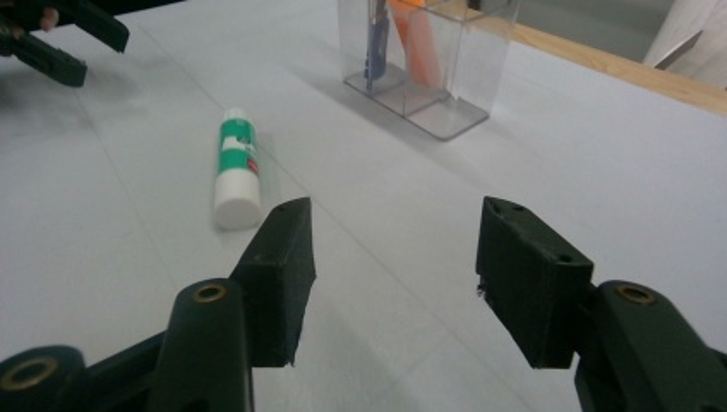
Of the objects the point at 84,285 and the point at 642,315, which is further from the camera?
the point at 84,285

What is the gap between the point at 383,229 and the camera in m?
0.217

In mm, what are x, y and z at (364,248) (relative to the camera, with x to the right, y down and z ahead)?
(1, 24, 208)

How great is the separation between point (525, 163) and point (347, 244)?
5.46 inches

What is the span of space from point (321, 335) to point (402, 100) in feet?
0.614

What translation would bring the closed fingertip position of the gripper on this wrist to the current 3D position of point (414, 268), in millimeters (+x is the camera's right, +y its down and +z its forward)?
(18, 27, 85)

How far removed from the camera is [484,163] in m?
0.256

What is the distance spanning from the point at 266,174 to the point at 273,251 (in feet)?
0.611

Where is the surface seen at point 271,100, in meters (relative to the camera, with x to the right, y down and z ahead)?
(-0.078, -0.090, 0.320)

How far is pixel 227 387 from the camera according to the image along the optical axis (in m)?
0.048

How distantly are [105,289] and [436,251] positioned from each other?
0.574 feet

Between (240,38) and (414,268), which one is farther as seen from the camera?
(240,38)

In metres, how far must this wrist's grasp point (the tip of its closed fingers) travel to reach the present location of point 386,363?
0.081

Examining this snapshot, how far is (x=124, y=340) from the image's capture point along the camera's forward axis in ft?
0.564

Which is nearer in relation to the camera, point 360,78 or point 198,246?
point 198,246

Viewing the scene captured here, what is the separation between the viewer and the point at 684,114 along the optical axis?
295mm

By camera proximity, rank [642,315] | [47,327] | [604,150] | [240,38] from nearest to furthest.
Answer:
[642,315], [47,327], [604,150], [240,38]

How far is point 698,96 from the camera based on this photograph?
35.0 centimetres

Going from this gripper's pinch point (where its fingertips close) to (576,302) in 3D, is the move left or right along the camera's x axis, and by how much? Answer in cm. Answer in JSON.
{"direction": "right", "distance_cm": 3.2}

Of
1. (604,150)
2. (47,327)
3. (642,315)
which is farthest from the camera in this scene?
(604,150)

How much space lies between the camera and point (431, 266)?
0.198m

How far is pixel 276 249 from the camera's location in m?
0.075

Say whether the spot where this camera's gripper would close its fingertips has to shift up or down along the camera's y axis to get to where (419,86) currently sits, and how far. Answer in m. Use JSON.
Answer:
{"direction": "up", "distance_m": 0.091}

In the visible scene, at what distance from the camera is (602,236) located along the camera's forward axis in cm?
21.1

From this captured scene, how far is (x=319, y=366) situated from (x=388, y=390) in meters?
0.031

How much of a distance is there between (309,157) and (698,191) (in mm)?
254

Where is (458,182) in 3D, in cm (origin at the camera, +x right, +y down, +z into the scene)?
(6.3, -1.5, 24.4)
